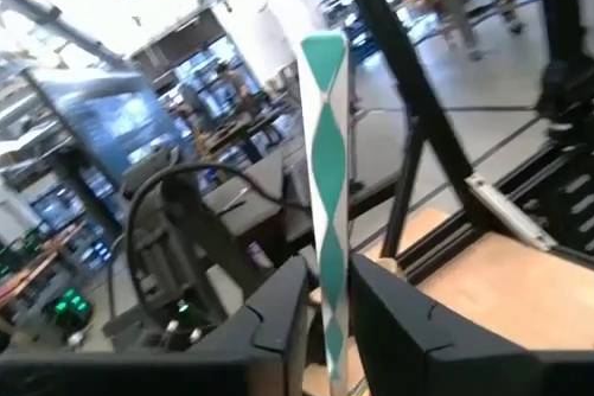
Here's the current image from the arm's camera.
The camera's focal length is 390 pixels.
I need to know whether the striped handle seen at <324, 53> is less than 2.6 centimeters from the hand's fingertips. no
